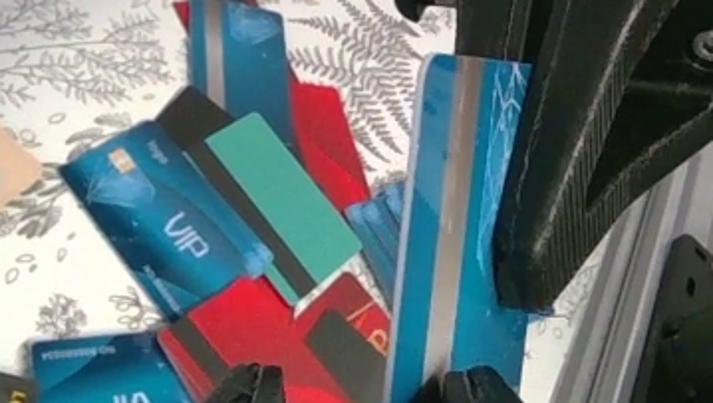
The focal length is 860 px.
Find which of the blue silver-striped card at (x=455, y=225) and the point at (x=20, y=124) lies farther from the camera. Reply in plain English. The point at (x=20, y=124) is the farther one.
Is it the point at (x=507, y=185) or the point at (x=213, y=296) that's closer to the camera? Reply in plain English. Should be the point at (x=507, y=185).
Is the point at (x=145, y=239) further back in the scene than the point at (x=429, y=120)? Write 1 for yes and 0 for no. 1
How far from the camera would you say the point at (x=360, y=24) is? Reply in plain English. About 51.0 cm.
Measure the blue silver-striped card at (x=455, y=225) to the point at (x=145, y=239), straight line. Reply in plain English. They're about 28.8 cm apart.
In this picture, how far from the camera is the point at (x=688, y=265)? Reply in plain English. Maybe 55.4 cm.
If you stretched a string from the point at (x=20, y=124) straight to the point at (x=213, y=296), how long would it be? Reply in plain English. Roughly 10.8 cm in a straight line.
